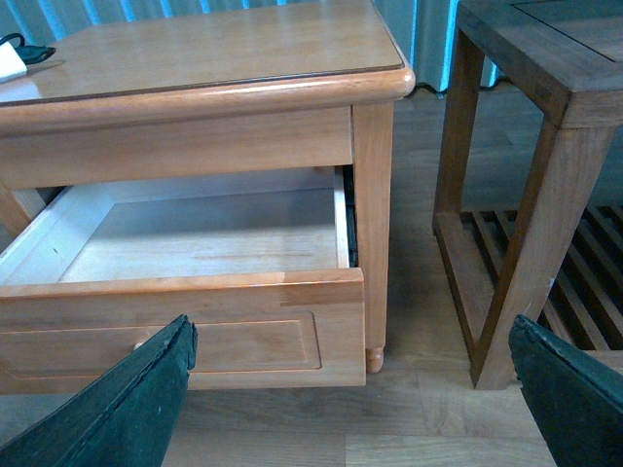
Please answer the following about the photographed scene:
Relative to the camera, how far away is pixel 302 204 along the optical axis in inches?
20.80

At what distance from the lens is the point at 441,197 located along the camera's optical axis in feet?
2.737

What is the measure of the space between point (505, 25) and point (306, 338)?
0.460 meters

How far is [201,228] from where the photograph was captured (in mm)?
515

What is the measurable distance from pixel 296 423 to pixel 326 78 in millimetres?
508

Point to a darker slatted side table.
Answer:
(526, 146)

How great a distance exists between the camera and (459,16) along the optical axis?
0.614 meters

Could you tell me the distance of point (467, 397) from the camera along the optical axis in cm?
60.5

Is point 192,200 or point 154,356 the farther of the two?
point 192,200

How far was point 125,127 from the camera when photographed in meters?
0.363

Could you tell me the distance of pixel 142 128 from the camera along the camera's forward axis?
0.363 m

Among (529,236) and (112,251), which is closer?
(529,236)

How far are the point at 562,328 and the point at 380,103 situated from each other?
1.681 feet

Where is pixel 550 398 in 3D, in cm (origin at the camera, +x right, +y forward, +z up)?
(5.2, 8.4, -3.5)

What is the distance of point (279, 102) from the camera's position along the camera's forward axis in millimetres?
335

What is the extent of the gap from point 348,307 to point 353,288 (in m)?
0.021

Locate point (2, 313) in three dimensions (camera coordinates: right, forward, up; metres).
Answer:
(-0.248, 0.307, -0.060)

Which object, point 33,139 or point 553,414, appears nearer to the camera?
point 553,414
